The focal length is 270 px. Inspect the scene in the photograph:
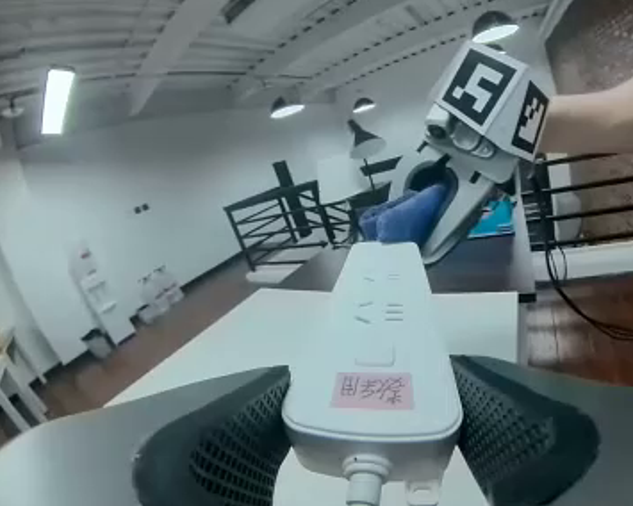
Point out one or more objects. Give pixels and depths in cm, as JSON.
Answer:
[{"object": "cloth", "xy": [411, 212], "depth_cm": 21.3}, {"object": "power strip", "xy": [375, 366], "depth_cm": 9.1}]

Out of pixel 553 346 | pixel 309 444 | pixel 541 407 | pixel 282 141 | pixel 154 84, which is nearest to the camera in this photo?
pixel 541 407

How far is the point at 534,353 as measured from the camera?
1.000 meters

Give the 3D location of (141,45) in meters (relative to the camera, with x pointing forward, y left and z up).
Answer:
(2.101, 1.893, 2.041)

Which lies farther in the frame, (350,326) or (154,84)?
(154,84)

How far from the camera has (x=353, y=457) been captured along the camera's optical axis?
0.228ft

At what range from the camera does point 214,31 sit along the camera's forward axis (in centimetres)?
237.4

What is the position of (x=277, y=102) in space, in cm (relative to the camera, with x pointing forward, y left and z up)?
(348.4, 61.0, 211.9)

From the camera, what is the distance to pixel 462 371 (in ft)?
0.263

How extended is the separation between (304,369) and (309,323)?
569 millimetres

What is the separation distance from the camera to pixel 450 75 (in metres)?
0.176

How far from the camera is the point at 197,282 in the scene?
12.360ft

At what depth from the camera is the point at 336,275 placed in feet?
2.791

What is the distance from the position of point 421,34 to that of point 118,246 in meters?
5.640

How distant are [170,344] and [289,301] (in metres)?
2.217

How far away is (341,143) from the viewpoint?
17.340 ft

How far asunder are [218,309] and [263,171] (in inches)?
102.71

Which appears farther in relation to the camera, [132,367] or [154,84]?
[154,84]
